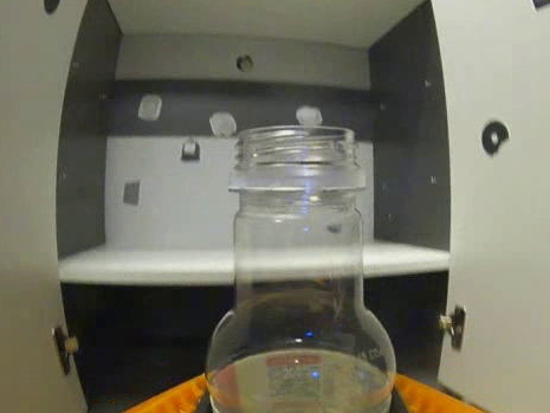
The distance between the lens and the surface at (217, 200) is 24.5 in.
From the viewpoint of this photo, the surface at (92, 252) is 18.6 in away.
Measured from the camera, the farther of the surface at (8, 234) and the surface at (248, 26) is the surface at (248, 26).
